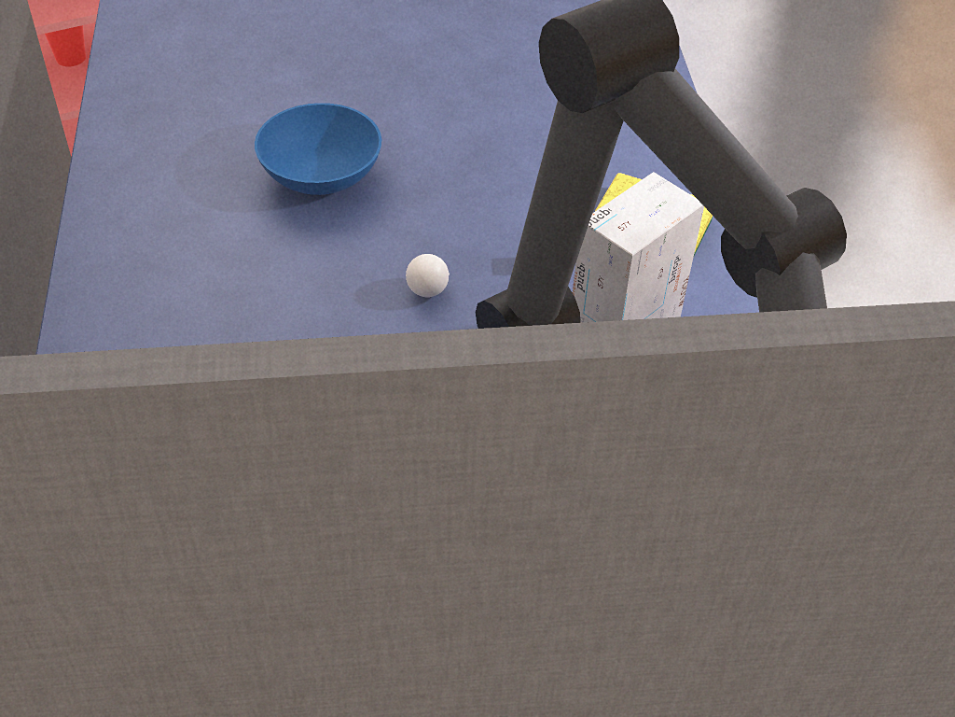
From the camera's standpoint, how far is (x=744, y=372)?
1.689 ft

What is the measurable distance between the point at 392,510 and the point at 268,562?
0.070m

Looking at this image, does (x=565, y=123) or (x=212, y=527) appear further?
(x=565, y=123)

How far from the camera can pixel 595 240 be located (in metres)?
1.064

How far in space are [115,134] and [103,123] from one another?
27 mm

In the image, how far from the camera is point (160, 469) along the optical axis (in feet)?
1.715

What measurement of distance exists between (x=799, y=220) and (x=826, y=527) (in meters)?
0.322

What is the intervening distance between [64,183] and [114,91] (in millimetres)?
361

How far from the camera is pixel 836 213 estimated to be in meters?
0.884

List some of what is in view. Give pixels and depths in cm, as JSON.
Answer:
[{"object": "ball", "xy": [427, 275], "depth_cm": 119.8}]

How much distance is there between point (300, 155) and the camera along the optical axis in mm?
1364

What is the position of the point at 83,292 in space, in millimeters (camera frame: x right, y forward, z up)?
(-392, 1221, 65)

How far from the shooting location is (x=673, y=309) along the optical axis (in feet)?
3.837

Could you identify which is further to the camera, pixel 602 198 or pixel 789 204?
pixel 602 198

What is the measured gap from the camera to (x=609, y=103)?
793 mm

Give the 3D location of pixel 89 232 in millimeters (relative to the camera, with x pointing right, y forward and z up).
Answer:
(-405, 1279, 131)

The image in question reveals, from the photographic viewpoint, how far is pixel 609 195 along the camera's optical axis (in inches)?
51.24

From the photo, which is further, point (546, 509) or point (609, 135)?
point (609, 135)
